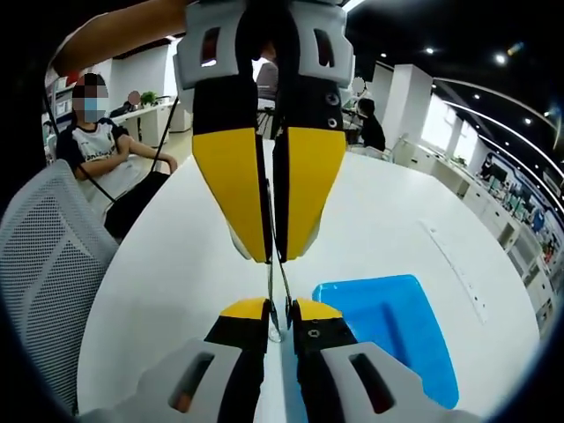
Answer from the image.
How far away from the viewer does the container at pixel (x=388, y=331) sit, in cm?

15.2 cm

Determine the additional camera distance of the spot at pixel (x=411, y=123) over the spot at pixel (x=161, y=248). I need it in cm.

291.1 cm

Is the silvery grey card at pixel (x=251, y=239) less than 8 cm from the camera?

I can't answer that: there isn't a silvery grey card in the photo.

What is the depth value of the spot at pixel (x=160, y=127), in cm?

247.0 cm

